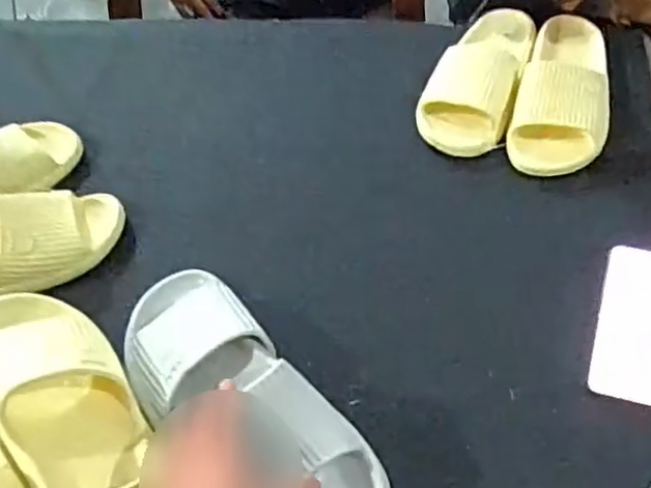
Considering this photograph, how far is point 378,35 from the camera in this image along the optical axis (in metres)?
0.990

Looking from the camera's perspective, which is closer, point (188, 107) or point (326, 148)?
point (326, 148)

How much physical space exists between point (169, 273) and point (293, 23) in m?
0.472

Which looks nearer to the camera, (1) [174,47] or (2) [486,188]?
(2) [486,188]

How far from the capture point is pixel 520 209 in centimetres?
76.7

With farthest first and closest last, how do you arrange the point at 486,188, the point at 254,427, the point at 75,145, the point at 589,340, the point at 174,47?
the point at 174,47, the point at 75,145, the point at 486,188, the point at 589,340, the point at 254,427

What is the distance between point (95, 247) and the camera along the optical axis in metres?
0.783

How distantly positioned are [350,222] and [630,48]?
0.427 meters

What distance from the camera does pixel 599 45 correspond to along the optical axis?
34.15 inches

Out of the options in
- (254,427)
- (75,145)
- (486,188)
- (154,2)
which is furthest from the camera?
(154,2)

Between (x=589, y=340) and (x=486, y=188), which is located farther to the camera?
(x=486, y=188)

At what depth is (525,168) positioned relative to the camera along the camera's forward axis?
2.592 ft

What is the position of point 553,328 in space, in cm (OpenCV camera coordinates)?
(21.2, 7.9, 66.5)

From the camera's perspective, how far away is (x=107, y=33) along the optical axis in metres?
1.123

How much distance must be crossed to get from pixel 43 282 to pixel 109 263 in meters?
0.068

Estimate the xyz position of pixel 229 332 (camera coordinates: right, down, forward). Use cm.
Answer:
(-8.3, 7.7, 65.0)

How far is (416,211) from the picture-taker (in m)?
0.783

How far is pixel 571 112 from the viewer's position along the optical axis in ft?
2.589

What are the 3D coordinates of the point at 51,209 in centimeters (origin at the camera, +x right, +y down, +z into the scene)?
(-28.0, -3.5, 77.9)

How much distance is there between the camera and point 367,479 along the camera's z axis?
551mm

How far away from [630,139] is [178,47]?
2.053 ft

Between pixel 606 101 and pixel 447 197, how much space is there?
0.213 m

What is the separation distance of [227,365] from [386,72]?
1.518 ft
